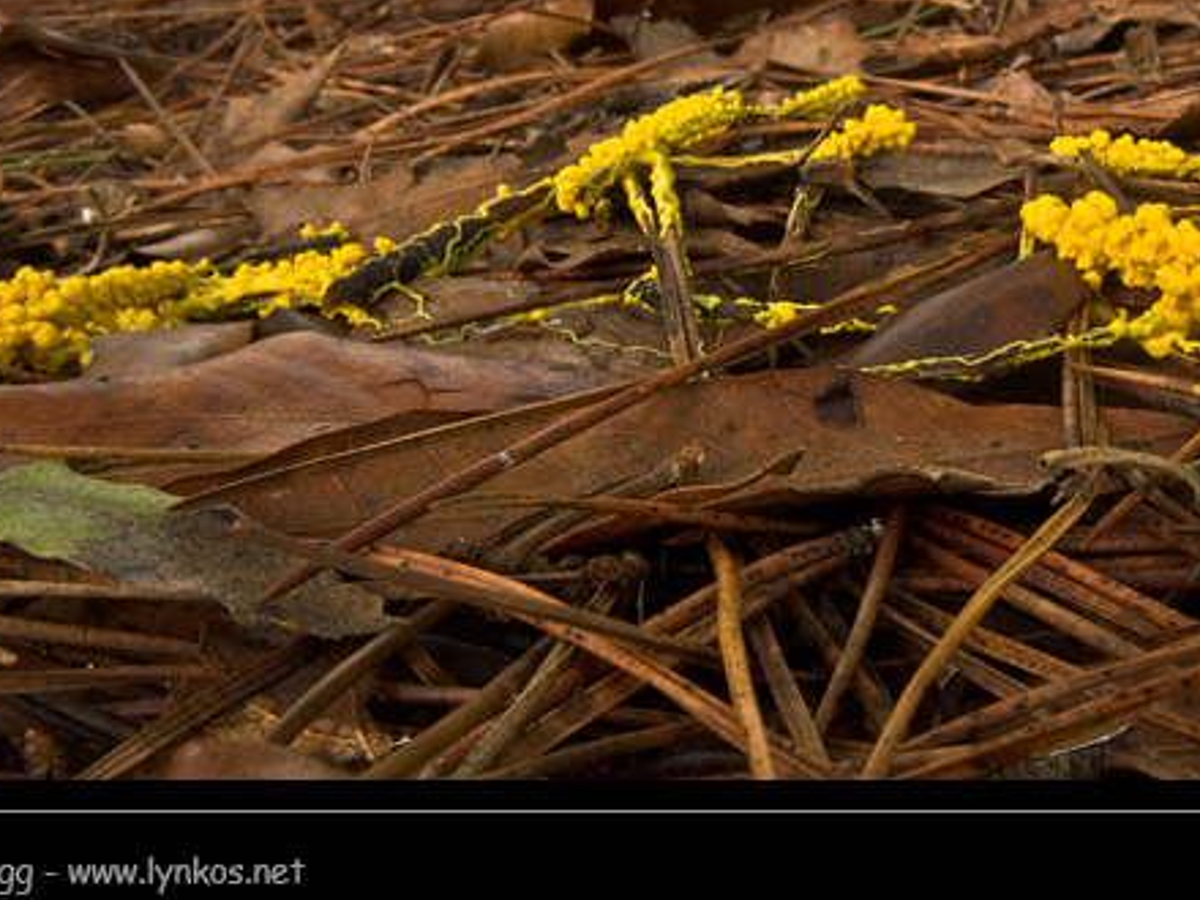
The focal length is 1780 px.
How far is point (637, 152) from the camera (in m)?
0.279
